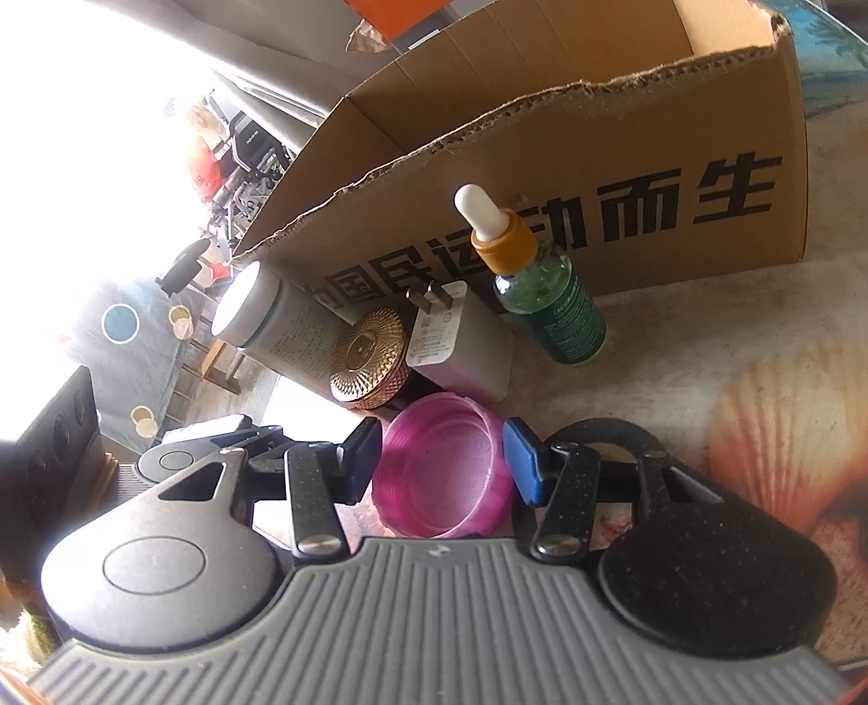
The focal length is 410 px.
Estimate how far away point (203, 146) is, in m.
1.76
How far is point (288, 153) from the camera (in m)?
1.64
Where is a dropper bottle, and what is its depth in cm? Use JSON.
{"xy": [537, 284], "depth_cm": 15.1}
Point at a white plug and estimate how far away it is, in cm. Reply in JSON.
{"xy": [459, 344], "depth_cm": 17.9}
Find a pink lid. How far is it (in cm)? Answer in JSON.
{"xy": [441, 478], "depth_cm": 16.5}
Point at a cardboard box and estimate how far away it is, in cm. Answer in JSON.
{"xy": [643, 130], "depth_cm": 10.7}
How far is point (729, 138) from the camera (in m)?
0.10
